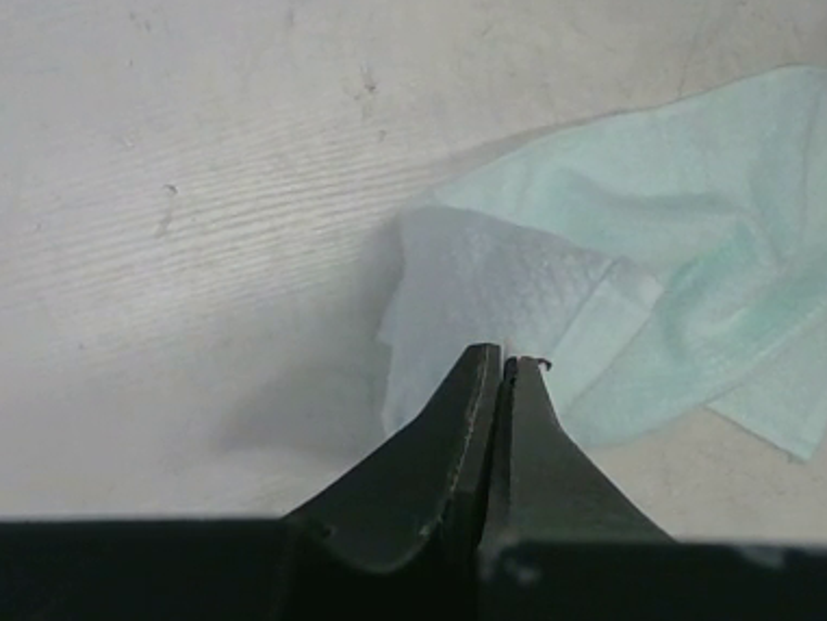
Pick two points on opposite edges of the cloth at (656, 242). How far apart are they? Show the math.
True span ~ 16.0 cm
Edges: (645, 430), (664, 107)
Span in the image = sqrt((664 - 645)**2 + (430 - 107)**2) = 324 px
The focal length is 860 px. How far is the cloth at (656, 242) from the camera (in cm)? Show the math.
Depth = focal length * true span / span in the image = 860 * 16.0 / 324 = 42.5 cm
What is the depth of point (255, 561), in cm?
3.3
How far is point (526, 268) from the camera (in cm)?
31.2
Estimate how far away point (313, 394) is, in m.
0.374
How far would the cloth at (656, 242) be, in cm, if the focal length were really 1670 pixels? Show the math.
Depth = focal length * true span / span in the image = 1670 * 16.0 / 324 = 82.5 cm
